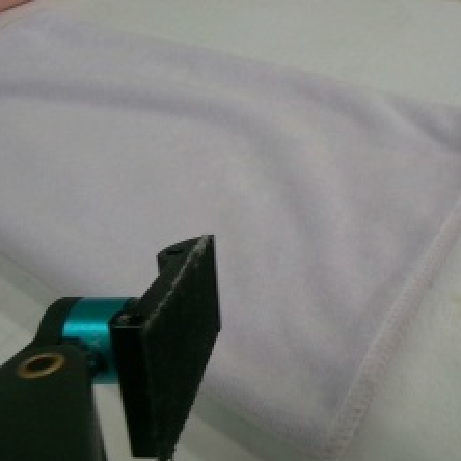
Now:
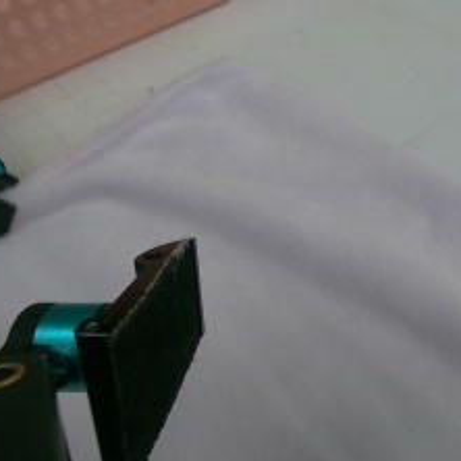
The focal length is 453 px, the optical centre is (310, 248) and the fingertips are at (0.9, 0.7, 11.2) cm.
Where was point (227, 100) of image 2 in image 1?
[46, 34]
